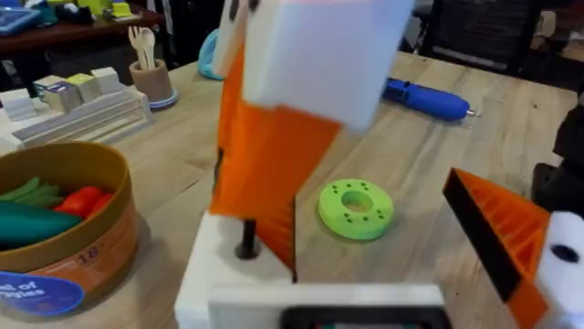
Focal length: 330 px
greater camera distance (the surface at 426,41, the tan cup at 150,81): The surface at 426,41.
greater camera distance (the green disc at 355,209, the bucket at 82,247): The green disc.
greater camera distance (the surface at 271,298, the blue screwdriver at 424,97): The blue screwdriver at 424,97.
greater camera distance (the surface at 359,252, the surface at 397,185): The surface at 397,185.
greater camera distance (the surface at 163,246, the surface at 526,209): The surface at 163,246.
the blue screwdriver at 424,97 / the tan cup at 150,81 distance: 481 millimetres.
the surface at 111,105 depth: 505 millimetres.
